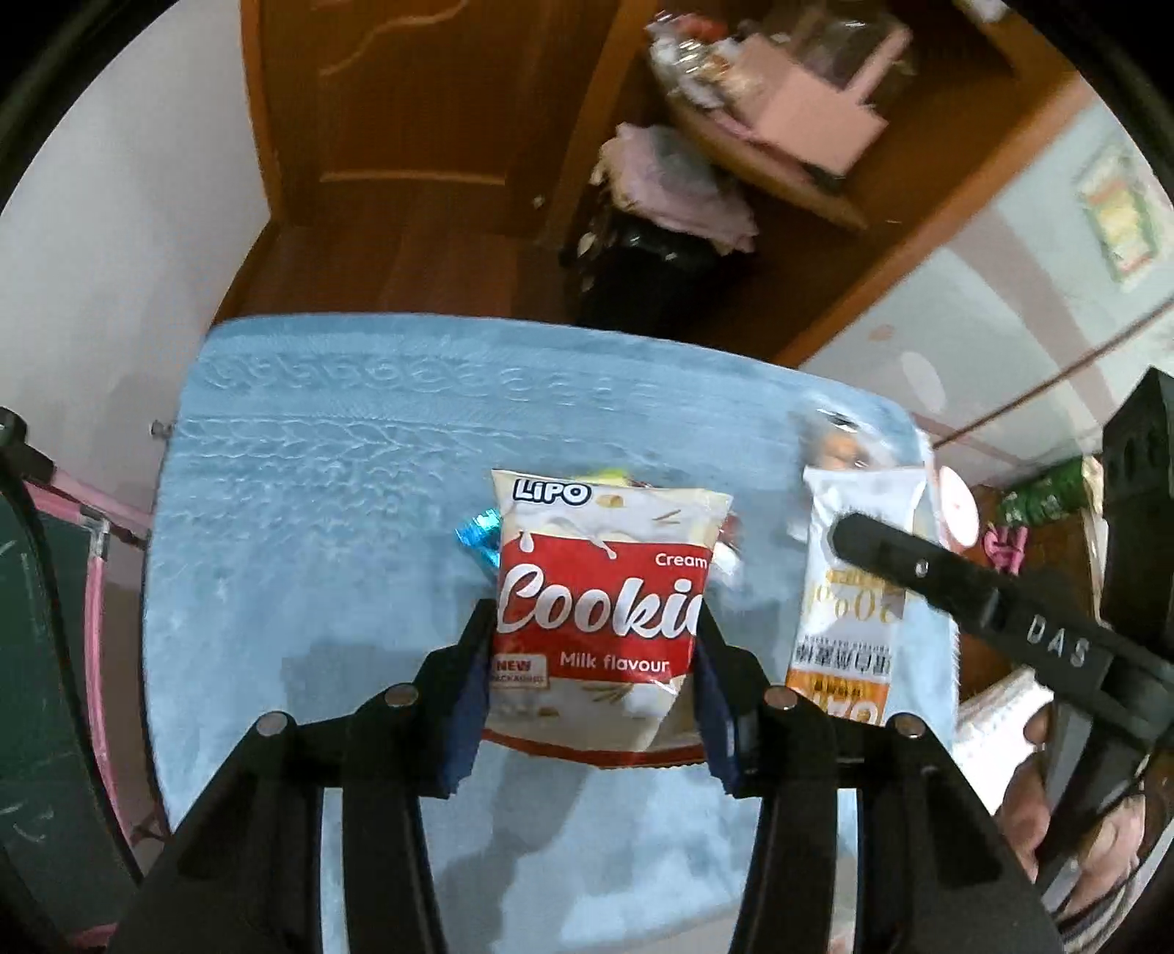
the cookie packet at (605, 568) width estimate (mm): 45
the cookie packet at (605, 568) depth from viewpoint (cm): 10
